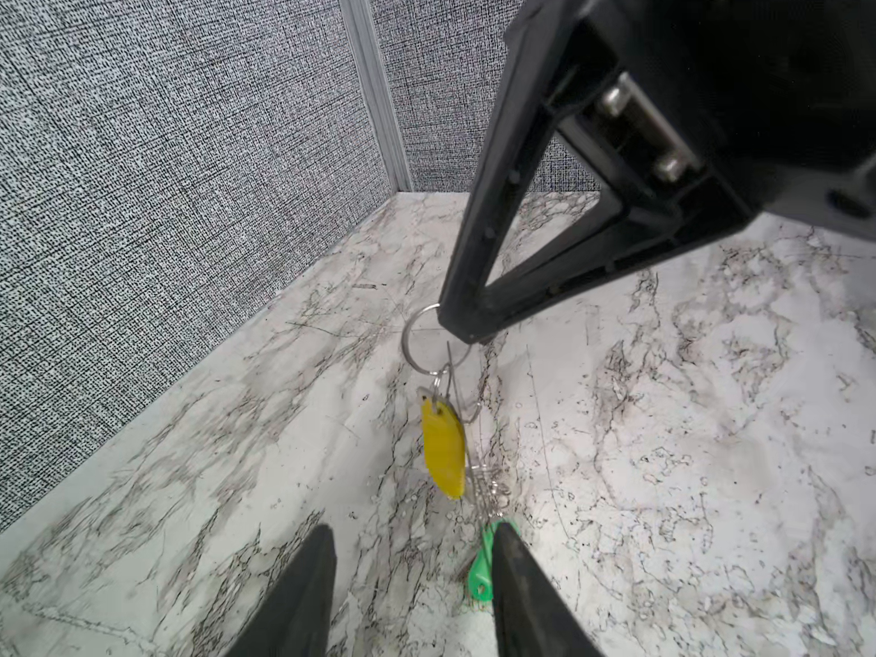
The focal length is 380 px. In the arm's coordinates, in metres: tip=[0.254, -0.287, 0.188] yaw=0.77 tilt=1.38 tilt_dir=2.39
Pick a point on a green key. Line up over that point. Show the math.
Green key: at (478, 566)
Going straight down, the gripper lands: below the picture
Gap right in the picture ≈ 0.004 m
Gap up in the picture ≈ 0.063 m
Picture right, in the arm's axes = (cos(yaw), sin(yaw)) = (cos(0.77), sin(0.77)) = (0.718, 0.696)
Picture up, in the arm's axes = (-sin(yaw), cos(yaw)) = (-0.696, 0.718)
Move = gap right × picture right + gap up × picture up = 0.004 × (0.718, 0.696) + 0.063 × (-0.696, 0.718) = (-0.041, 0.048) m
Goal = tip + move = (0.254, -0.287) + (-0.041, 0.048) = (0.213, -0.239) m
Length of the move = √((-0.041)² + 0.048²) = 0.063 m
Lined up to begin with (within 0.02 m)? 0.063 ≥ 0.02, so no
